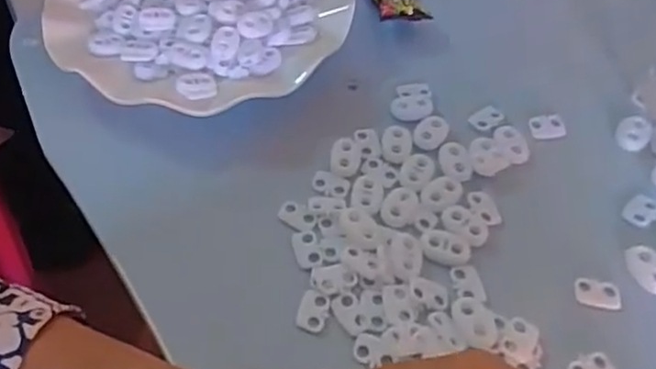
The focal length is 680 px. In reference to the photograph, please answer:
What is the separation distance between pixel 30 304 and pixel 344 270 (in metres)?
0.14

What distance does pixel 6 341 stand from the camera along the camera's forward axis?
0.26 m

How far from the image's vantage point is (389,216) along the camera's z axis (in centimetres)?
34.4

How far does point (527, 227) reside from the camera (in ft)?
1.16

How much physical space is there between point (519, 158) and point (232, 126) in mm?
147

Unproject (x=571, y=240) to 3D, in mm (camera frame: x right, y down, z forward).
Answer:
(108, 23, 350)

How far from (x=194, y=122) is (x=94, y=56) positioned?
7.7 centimetres

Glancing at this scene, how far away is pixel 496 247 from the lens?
0.34m

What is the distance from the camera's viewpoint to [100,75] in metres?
0.35

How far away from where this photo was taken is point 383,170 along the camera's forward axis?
0.36 meters

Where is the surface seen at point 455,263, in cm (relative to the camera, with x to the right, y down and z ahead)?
(5.4, 3.4, 33.6)

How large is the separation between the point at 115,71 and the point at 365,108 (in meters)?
0.14

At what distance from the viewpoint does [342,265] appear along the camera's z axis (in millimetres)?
326

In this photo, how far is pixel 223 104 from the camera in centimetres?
34.7

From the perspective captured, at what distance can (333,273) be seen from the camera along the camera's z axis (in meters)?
0.32

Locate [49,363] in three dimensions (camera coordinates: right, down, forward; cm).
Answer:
(-10.9, 6.9, 25.8)
